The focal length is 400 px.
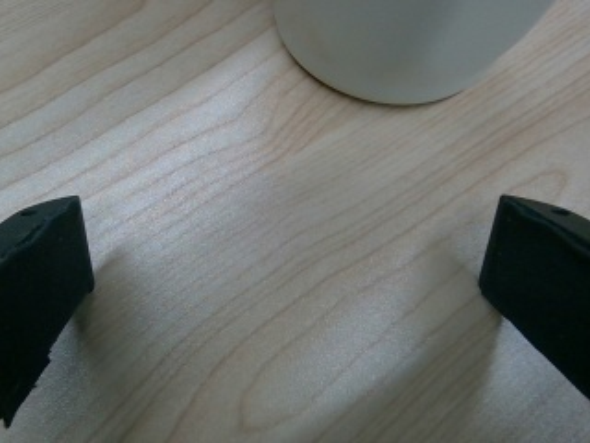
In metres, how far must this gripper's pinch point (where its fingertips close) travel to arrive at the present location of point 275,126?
0.03

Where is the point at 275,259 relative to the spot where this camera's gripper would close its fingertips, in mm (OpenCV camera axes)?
(-5, 7, -11)

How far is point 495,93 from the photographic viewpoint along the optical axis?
12.6 centimetres

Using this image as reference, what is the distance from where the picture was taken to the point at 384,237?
10.6cm

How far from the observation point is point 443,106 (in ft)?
0.40

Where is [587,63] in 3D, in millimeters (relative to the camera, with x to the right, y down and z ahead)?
(91, -49, 133)

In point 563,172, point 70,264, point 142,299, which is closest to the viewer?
point 70,264

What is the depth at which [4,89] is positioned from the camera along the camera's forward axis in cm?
11.1

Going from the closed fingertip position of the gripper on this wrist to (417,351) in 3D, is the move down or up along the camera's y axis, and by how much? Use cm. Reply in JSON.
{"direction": "down", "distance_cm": 2.8}

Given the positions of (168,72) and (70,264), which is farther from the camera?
(168,72)

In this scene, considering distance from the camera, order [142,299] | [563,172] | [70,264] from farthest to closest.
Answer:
[563,172], [142,299], [70,264]

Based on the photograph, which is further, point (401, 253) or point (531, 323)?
point (401, 253)

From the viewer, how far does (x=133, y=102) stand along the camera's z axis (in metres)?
0.11

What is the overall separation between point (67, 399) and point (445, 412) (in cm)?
8.4

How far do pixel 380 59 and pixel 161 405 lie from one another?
9.8 centimetres

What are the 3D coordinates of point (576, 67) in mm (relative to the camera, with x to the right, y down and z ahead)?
(87, -48, 132)

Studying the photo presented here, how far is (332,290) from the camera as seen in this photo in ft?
0.33

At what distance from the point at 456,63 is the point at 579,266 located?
0.06 m

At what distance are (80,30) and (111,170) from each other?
0.172ft

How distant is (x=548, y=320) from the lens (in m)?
0.08

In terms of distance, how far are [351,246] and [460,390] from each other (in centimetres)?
4.1

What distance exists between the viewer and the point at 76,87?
0.11 meters

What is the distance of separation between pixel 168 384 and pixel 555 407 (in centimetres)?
8.7

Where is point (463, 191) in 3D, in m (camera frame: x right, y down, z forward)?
(0.045, -0.008, 0.112)

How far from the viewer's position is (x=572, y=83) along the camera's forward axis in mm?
129

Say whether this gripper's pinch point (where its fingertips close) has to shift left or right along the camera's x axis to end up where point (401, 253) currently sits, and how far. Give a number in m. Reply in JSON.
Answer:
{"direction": "right", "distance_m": 0.027}
